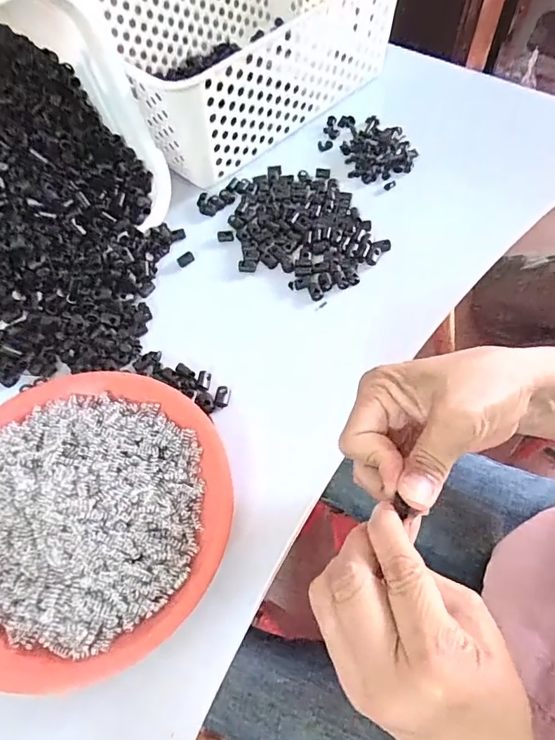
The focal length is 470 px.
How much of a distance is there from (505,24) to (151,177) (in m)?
1.472

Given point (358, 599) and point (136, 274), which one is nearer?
point (358, 599)

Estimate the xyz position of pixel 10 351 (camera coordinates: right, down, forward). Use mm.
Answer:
(-209, -13, 372)

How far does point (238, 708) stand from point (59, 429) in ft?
0.982

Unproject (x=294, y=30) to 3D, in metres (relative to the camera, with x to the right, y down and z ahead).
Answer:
(0.014, -0.289, 0.421)

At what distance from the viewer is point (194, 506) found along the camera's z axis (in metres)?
0.304

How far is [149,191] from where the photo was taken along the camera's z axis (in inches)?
17.12

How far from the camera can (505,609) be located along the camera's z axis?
0.312 m

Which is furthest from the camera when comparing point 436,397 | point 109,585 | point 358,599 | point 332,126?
point 332,126

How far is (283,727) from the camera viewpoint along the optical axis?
0.395 meters

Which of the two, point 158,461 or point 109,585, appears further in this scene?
point 158,461

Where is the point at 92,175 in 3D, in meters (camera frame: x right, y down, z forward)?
(-0.157, -0.163, 0.410)

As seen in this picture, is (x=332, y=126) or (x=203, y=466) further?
(x=332, y=126)

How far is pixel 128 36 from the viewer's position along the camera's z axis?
1.672ft

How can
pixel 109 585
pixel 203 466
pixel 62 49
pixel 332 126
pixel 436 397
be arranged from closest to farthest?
pixel 436 397 → pixel 109 585 → pixel 203 466 → pixel 62 49 → pixel 332 126

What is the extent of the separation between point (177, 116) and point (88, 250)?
0.137m

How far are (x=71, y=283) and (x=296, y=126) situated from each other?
0.285m

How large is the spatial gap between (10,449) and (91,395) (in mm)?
64

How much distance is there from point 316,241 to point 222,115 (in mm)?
137

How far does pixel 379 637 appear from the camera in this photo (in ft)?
0.604

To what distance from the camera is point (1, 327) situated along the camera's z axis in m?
0.377

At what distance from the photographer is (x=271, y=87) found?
445 mm

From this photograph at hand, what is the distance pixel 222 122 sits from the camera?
0.434 m
